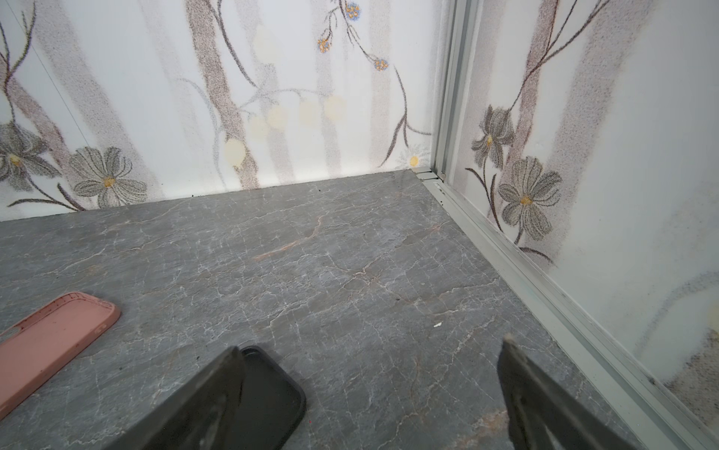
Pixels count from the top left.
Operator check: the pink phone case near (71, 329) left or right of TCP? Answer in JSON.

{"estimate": "left"}

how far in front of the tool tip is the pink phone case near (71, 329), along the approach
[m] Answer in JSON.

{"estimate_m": 0.105}

